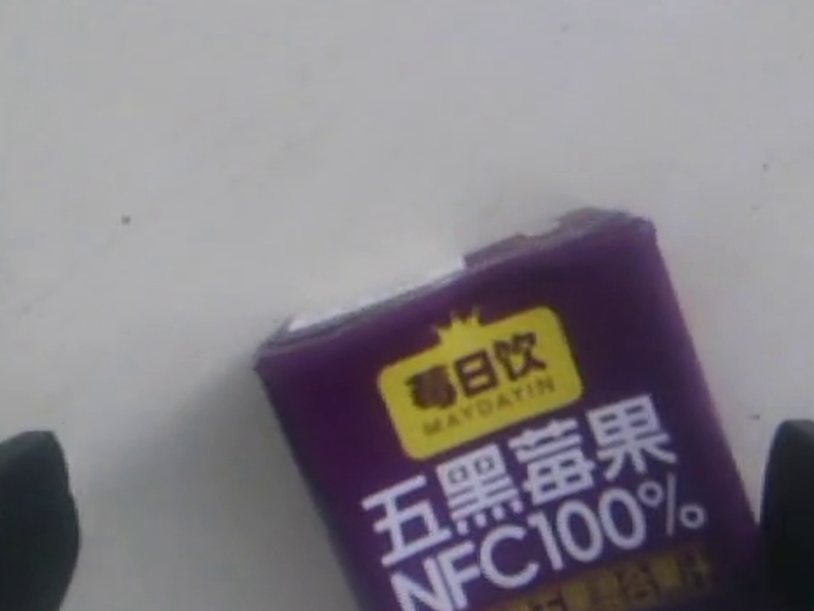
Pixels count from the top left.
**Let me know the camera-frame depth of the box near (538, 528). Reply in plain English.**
The box near (538, 528) sits about 0.10 metres away.

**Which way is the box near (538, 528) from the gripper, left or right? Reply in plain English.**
Right, that's it.

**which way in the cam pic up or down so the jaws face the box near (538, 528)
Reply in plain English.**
Move up in the image.

